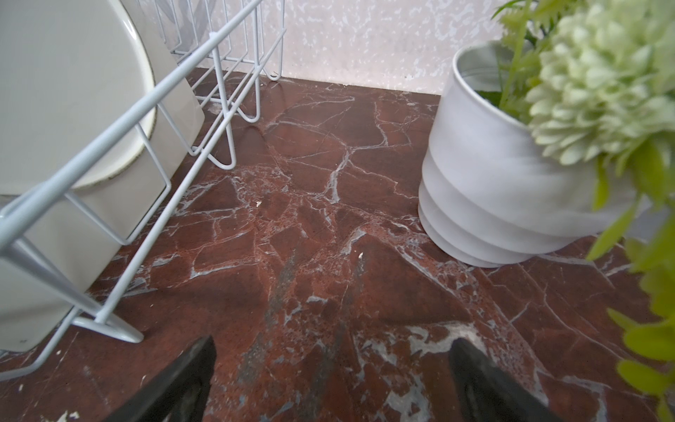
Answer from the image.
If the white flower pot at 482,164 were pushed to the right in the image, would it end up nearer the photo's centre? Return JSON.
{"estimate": "no"}

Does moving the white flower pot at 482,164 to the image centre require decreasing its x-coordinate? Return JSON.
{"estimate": "yes"}

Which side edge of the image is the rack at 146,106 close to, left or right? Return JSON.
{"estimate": "left"}

